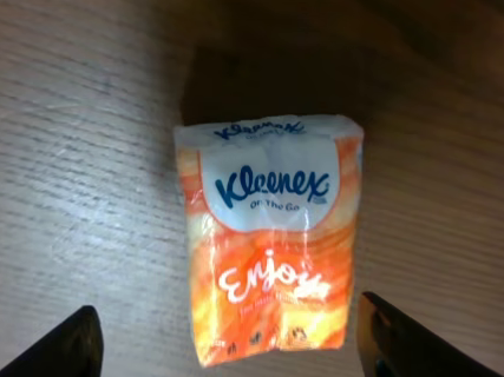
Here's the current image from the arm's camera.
Relative to the gripper, where exactly is the small orange tissue packet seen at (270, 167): left/right, above/below, ahead/behind? Tell me briefly.
Answer:
About 1.3 cm right, 3.7 cm up and 1.7 cm forward.
